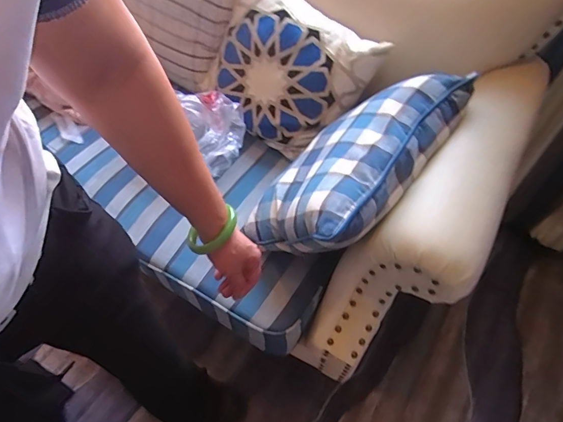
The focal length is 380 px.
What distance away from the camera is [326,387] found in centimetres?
100.4

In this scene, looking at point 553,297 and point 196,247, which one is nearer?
point 196,247

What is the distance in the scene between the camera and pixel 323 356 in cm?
83.0

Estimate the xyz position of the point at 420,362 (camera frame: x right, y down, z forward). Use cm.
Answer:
(39.9, 43.2, 106.3)

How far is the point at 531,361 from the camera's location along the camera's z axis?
1.05 m

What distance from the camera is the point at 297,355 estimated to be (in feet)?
3.22

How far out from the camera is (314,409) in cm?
99.4

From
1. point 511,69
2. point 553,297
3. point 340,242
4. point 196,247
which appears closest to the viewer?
point 196,247

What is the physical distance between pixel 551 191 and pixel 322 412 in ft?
3.12

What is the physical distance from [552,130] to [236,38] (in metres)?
0.93

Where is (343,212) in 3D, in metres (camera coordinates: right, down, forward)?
(0.094, 0.002, 0.584)

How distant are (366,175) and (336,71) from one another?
33.2cm

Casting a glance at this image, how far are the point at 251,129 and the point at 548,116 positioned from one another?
855mm

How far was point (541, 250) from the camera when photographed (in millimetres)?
1206

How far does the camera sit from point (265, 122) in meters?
0.96

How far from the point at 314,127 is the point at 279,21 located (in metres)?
0.24

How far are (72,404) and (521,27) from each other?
55.58 inches

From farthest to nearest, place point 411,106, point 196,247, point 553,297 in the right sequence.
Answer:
point 553,297
point 411,106
point 196,247

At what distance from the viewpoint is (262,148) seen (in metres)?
1.01

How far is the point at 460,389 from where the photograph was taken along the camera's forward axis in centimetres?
102.7

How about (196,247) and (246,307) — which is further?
(246,307)

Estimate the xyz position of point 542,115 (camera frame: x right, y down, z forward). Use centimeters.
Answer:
(75.7, -27.6, 110.2)

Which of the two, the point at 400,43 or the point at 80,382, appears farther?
the point at 80,382
